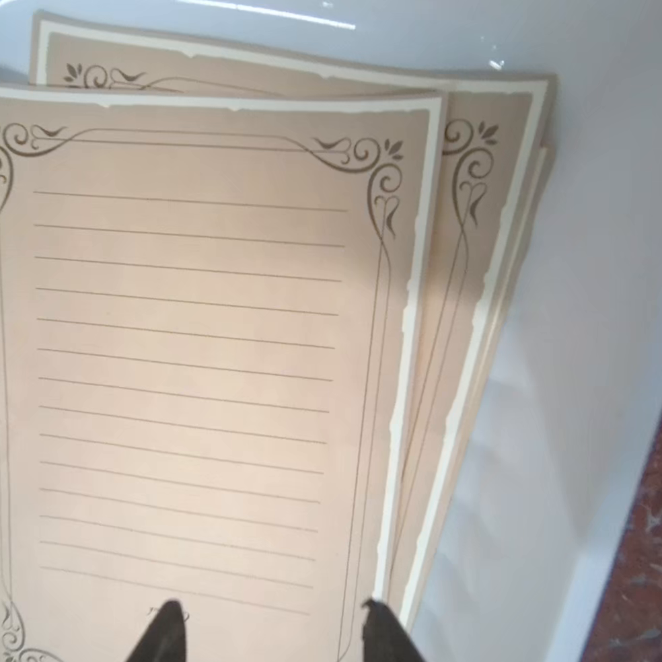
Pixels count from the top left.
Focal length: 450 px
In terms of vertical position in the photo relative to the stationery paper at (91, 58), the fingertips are further down.
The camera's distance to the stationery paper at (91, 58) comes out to 17.3 cm.
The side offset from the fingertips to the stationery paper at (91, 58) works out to 7.0 cm to the left.
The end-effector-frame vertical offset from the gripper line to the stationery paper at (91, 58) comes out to 10.7 cm up.
